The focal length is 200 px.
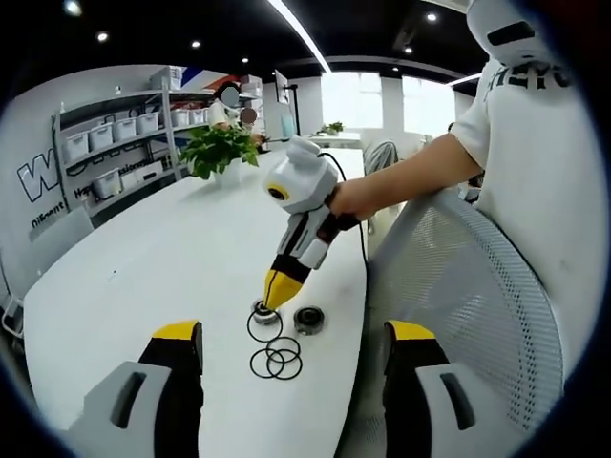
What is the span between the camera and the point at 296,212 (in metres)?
0.266

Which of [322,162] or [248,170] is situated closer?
[322,162]

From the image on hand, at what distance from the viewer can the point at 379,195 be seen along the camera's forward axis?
252 millimetres

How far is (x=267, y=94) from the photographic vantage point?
15.505 feet

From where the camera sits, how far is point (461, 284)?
0.158 meters

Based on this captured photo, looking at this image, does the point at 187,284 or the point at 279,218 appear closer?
the point at 187,284

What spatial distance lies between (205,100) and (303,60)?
2.705m

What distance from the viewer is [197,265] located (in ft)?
1.285

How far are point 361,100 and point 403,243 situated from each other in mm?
5664

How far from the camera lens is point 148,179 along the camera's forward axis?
5.901 ft

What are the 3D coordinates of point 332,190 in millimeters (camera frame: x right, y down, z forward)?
(37, -51, 237)

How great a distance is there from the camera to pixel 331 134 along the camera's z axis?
4153 millimetres

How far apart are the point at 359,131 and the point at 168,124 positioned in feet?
15.254

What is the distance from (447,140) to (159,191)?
4.588 ft

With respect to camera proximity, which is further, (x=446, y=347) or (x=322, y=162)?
(x=322, y=162)

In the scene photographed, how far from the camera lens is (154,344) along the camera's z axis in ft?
0.220

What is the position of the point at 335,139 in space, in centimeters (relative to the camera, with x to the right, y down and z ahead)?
(63.0, -175.1, 349.7)

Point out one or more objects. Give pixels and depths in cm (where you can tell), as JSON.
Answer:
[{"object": "wheel", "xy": [260, 309], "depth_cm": 26.9}, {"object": "mesh chair", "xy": [458, 277]}]
